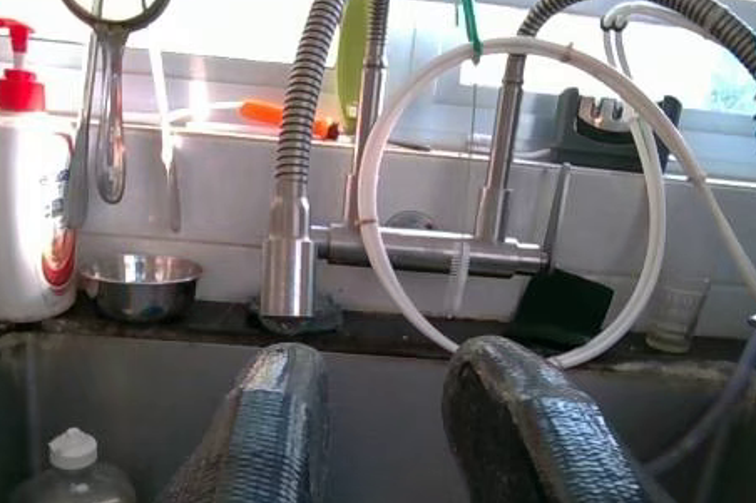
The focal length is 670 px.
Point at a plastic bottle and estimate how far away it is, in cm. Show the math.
Pixel: (19, 146)
Edges: (15, 21), (25, 322)
Size in the image = sqrt((25 - 15)^2 + (322 - 21)^2) = 301 px
Real size: about 18.9 cm
Distance from the camera = focal length * real size / size in the image = 670 * 18.9 / 301 = 42.1 cm
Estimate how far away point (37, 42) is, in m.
0.446
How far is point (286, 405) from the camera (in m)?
0.075
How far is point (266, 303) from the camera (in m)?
0.277
